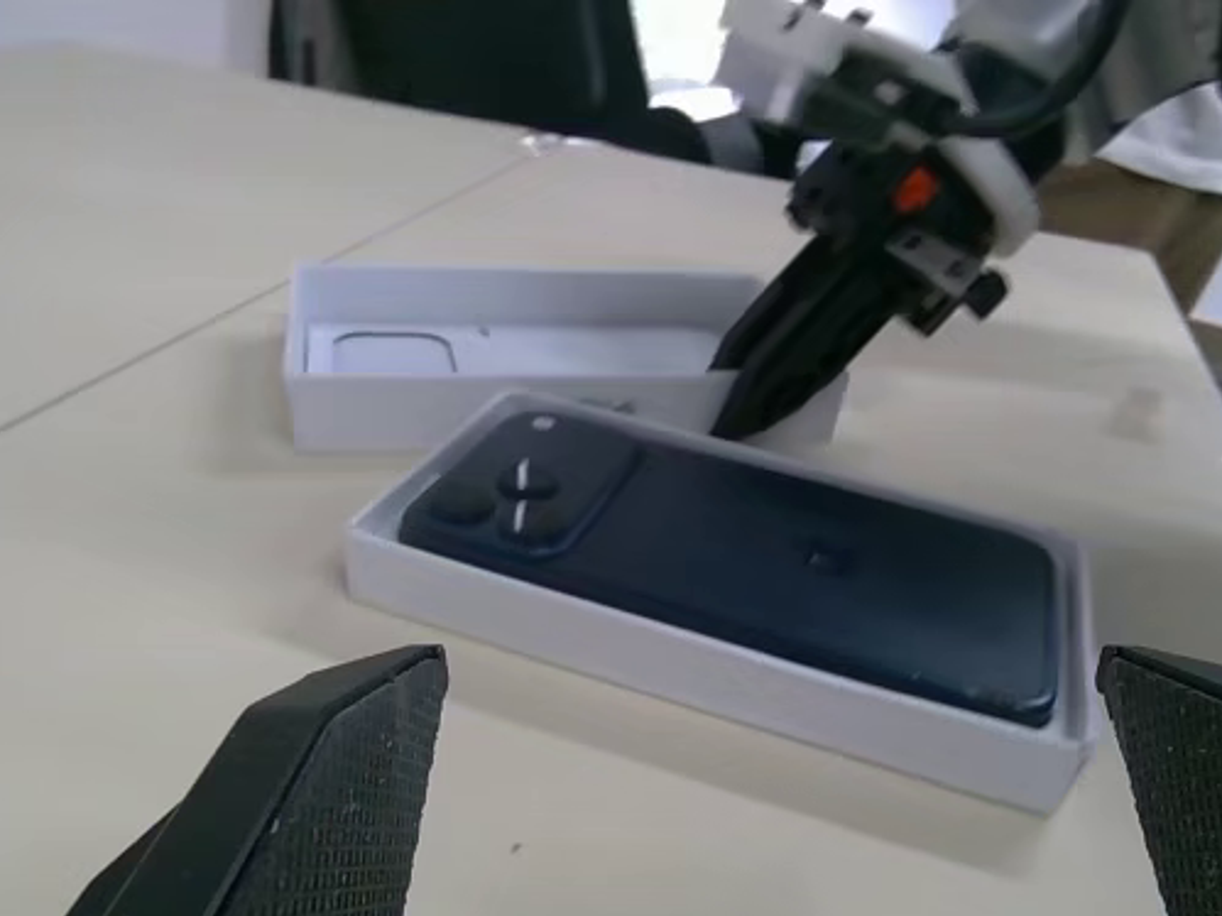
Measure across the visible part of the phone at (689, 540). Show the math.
Real size: about 15.6 cm
Edge pixels: (441, 474), (1058, 640)
Size in the image = sqrt((1058 - 441)^2 + (640 - 474)^2) = 639 px
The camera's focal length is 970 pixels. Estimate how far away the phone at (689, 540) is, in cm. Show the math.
Depth = focal length * real size / size in the image = 970 * 15.6 / 639 = 23.7 cm
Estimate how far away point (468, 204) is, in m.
0.534
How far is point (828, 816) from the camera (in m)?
0.205
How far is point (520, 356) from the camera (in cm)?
36.6
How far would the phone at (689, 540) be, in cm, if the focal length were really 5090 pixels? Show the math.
Depth = focal length * real size / size in the image = 5090 * 15.6 / 639 = 124.3 cm
